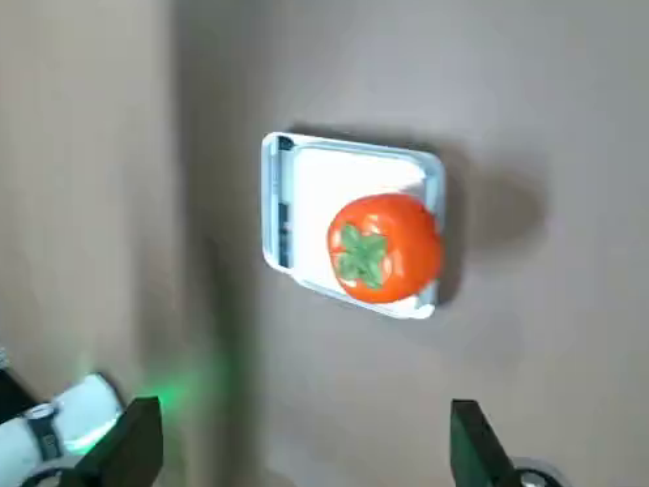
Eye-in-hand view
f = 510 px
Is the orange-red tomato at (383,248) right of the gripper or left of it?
For the orange-red tomato at (383,248), it's right.
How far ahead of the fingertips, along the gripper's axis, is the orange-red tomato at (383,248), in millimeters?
Something like 197 mm.
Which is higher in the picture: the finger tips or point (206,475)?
The finger tips are higher in the picture.
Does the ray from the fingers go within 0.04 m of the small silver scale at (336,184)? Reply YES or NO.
NO.
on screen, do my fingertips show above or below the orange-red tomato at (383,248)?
In the picture, the fingertips are below the orange-red tomato at (383,248).
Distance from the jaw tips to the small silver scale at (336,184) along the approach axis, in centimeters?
About 29.5 cm along the axis.
